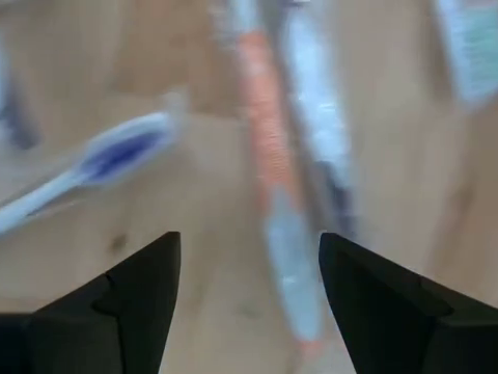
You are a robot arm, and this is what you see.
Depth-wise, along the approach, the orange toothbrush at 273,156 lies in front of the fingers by 2.1 centimetres.
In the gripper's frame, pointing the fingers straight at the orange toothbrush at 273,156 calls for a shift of 0.9 centimetres to the right and 2.4 centimetres up.
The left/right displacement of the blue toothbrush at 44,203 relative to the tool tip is 6.7 centimetres to the left.
